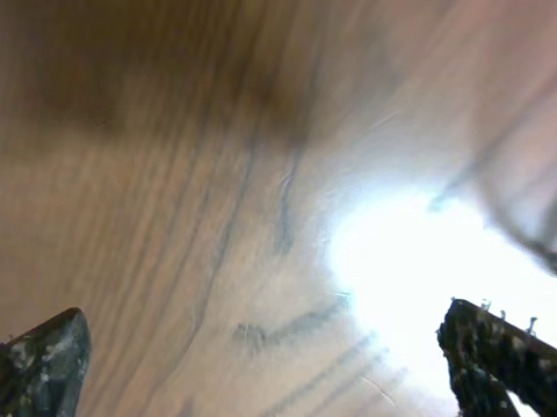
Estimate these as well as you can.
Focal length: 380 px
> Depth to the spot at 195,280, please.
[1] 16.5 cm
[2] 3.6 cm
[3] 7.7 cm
[1]
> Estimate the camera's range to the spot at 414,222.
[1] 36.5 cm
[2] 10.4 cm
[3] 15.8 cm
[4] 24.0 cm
[3]
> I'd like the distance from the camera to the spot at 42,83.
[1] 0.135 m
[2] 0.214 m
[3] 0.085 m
[1]
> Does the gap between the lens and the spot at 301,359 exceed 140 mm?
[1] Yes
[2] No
[1]
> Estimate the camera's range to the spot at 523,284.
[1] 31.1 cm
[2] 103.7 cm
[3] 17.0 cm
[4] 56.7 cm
[3]
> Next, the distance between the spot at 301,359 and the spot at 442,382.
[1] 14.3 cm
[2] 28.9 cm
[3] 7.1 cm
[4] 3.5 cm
[3]
